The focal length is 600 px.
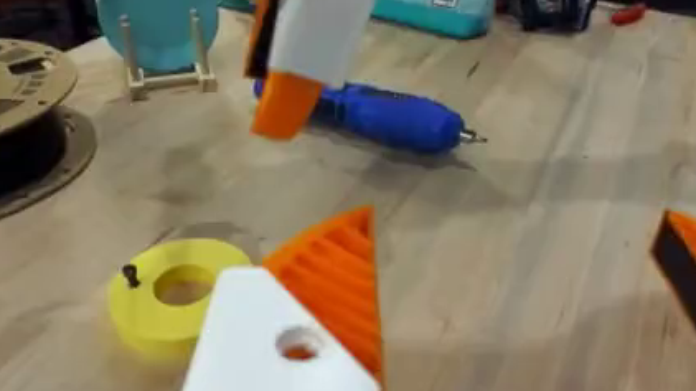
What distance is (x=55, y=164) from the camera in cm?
50.4

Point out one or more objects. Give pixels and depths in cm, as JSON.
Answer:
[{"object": "blue screwdriver", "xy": [381, 116], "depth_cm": 52.2}, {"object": "tiny dark screw", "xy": [129, 277], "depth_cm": 37.1}, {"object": "rack", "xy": [137, 86], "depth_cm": 60.7}]

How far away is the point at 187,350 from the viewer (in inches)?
13.71

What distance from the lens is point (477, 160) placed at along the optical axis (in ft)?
1.723

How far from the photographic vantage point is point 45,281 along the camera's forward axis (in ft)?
1.316

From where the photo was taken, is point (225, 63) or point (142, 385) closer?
point (142, 385)

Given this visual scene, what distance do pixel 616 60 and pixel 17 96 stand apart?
2.057 ft

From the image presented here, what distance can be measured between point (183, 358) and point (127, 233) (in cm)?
13.0

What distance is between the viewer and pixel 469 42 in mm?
743

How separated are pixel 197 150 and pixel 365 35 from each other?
0.318 meters

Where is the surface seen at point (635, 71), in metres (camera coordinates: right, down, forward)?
(0.334, -0.144, 0.683)

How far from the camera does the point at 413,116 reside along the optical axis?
51.1 centimetres

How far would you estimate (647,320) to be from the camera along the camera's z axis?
37.5 cm

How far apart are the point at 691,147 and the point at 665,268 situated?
0.433m

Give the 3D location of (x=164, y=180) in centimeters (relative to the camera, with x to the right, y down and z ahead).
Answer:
(-14.9, -1.2, 49.5)

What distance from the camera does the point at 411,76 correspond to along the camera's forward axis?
66.1 cm

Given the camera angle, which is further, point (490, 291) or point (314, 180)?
point (314, 180)

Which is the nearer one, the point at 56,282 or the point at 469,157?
the point at 56,282
